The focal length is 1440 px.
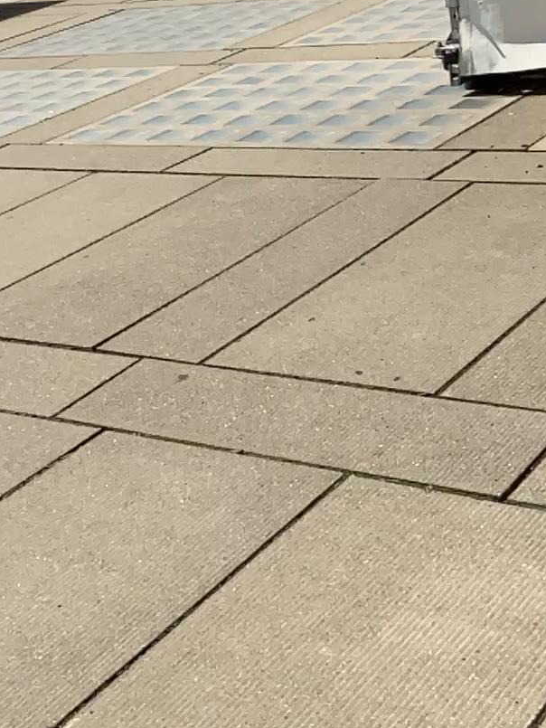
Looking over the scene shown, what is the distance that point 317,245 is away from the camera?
4.84m

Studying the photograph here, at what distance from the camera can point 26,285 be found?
4949 mm

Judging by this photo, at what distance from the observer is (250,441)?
3554 millimetres

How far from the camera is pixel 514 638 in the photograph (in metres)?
2.66

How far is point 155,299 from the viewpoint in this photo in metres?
4.61

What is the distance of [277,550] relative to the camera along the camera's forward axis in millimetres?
3060

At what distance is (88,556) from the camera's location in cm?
314
